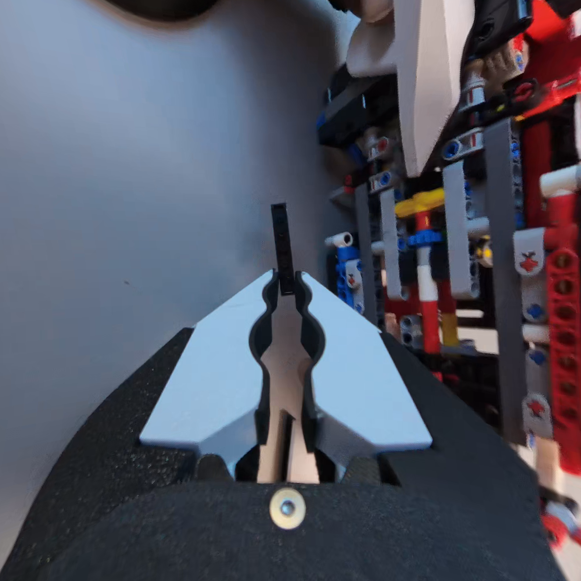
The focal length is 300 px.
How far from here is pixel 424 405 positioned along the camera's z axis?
0.232ft

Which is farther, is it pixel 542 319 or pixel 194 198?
pixel 194 198

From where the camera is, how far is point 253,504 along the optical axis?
49mm

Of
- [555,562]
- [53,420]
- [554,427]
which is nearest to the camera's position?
[555,562]

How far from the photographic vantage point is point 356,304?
0.168 metres

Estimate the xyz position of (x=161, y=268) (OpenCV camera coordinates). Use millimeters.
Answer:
(-67, -11, 153)

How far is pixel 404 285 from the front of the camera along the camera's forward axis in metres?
0.145

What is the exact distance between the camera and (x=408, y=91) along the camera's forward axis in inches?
4.39

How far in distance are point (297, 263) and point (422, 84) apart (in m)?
0.103

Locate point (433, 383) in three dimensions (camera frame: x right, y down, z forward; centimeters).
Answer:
(3.7, 2.4, 7.6)

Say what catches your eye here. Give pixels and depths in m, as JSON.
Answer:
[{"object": "thin black Lego strip", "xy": [282, 242], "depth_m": 0.145}]

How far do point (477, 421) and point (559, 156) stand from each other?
0.103 m

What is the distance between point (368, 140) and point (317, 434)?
14.1cm

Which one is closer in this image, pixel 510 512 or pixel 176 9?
pixel 510 512

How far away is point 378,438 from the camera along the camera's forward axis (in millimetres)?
63

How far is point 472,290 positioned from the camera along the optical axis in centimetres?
12.2

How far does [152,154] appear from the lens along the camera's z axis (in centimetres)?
15.5
